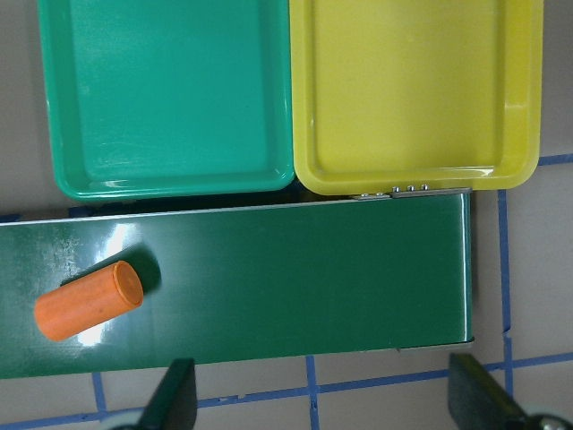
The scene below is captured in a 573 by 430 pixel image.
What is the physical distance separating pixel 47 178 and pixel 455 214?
427 millimetres

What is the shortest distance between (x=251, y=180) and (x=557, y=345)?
419 mm

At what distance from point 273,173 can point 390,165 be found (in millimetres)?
133

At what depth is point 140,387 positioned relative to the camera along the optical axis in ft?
1.573

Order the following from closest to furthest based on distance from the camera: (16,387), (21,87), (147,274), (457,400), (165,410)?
(165,410)
(457,400)
(147,274)
(21,87)
(16,387)

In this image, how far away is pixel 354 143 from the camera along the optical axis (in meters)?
0.463

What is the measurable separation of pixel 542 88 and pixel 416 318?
0.297 m

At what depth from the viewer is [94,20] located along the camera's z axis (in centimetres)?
43.4

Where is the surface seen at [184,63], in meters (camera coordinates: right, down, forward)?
(-0.110, -0.162, 0.444)

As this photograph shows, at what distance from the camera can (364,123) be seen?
461mm

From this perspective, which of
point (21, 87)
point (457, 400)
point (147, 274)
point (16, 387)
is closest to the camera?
point (457, 400)

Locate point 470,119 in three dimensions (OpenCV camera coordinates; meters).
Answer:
(0.204, -0.107, 0.467)

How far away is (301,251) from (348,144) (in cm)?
14.0

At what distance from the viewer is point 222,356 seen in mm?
408

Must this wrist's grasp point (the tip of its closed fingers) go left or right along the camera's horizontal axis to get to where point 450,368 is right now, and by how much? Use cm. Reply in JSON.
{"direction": "right", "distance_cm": 4.4}

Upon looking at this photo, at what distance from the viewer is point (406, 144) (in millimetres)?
466

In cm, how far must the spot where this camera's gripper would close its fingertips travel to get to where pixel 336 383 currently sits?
36.2

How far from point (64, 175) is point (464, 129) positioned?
0.434 m

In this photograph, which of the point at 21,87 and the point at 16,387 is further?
the point at 16,387

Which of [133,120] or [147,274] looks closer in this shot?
[147,274]

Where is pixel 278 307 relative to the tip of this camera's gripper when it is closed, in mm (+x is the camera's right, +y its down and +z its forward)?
(-21, 33, 245)

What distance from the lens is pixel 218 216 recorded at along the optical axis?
392 mm

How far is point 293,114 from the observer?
0.430 meters

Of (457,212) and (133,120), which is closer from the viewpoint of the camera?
(457,212)

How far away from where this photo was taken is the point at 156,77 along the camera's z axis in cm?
44.4

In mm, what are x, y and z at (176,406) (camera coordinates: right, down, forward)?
(-33, 56, 122)

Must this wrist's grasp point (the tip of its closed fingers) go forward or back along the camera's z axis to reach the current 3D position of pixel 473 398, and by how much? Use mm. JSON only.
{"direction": "back", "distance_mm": 35}
